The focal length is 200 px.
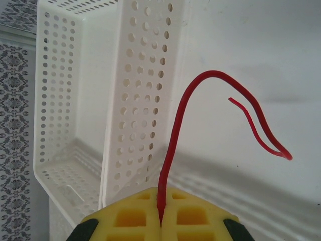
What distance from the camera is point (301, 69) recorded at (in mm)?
158

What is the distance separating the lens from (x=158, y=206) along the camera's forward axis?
0.236 ft

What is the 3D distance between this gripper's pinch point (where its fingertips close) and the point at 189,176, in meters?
0.15

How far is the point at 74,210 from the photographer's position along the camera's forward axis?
298 millimetres

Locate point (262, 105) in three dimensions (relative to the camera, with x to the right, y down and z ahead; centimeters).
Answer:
(9.3, -1.5, 17.9)

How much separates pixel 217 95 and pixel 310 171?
10.4cm

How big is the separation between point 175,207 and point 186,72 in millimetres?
188

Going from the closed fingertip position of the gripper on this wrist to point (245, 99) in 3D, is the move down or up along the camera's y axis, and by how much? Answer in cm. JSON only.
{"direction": "up", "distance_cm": 5.7}

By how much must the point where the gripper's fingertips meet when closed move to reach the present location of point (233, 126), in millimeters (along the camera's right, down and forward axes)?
(72, -31, 105)

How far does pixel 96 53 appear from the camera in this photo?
368 mm

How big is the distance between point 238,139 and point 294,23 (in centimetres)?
10.9

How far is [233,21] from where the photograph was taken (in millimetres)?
193

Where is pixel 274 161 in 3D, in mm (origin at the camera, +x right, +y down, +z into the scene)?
(101, 35, 175)

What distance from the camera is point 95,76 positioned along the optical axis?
37.2 cm

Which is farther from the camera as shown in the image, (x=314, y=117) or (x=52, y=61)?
(x=52, y=61)

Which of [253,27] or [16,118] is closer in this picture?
[253,27]

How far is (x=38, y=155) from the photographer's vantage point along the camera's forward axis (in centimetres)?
39.6

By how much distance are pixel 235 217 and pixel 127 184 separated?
19.0 cm

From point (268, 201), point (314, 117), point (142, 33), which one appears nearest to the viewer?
point (314, 117)

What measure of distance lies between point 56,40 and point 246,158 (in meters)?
0.38

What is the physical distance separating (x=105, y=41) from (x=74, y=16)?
102 millimetres

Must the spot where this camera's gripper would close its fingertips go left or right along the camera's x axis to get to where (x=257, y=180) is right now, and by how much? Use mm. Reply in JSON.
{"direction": "right", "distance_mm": 91}

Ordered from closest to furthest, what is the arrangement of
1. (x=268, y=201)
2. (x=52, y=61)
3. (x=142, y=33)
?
(x=268, y=201)
(x=142, y=33)
(x=52, y=61)

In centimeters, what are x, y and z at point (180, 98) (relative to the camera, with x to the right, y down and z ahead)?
(2.4, -3.0, 24.1)

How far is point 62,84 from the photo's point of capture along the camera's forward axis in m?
0.40

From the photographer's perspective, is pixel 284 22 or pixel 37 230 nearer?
pixel 284 22

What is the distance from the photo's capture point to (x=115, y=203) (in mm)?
74
